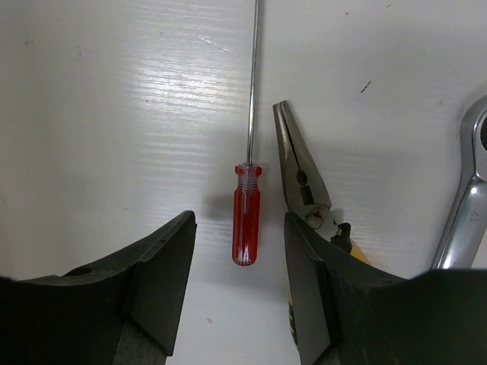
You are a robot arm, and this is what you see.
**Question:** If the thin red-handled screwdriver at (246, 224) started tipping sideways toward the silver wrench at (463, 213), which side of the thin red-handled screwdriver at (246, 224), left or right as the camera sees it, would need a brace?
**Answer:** right

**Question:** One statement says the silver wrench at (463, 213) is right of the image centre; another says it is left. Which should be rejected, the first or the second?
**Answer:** the second

